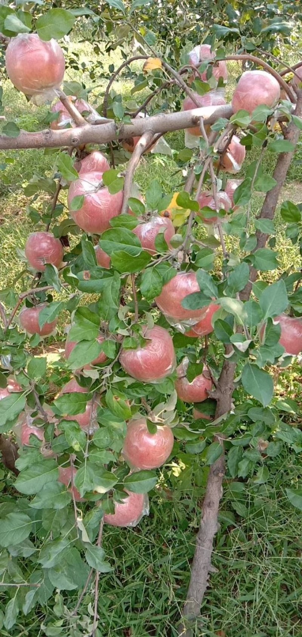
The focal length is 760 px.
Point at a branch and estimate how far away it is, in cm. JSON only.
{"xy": [134, 166], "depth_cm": 102.6}
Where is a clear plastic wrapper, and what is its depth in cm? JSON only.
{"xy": [35, 65], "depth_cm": 101.8}
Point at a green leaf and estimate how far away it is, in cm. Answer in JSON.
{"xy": [36, 477], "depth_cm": 109.3}
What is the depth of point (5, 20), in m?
0.979
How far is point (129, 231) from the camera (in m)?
0.941
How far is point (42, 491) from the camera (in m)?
1.097
